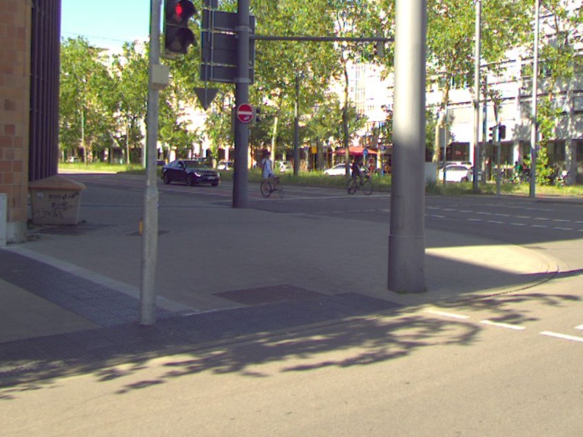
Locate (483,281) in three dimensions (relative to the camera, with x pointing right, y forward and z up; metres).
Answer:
(2.63, 10.23, -0.82)

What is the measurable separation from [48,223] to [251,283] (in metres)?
7.38

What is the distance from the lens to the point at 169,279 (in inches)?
371

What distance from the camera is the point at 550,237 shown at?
54.4 ft

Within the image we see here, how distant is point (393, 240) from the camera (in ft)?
31.1

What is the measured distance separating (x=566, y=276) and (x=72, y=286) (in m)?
6.98

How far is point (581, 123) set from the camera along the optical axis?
59606 mm

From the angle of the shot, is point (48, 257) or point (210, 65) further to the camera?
point (210, 65)

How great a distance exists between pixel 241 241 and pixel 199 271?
11.0 ft

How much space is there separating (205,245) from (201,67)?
39.6ft

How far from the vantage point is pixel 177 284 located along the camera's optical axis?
9044 mm

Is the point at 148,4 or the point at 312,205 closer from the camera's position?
the point at 148,4

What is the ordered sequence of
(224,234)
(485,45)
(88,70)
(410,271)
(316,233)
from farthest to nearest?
(88,70), (485,45), (316,233), (224,234), (410,271)

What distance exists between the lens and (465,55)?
4719 cm

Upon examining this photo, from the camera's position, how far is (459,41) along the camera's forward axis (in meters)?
50.7

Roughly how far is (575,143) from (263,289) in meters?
56.7

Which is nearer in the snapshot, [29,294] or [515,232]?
[29,294]

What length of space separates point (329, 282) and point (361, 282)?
452 mm

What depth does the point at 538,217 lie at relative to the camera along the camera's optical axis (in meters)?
21.9

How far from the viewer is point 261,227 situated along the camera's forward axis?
1638 cm

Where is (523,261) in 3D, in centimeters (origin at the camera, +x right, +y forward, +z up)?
(388, 1246, -68)

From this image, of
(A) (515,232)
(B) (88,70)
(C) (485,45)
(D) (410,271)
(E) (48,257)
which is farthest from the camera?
(B) (88,70)

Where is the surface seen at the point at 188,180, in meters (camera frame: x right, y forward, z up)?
(-5.87, 41.03, 2.07)
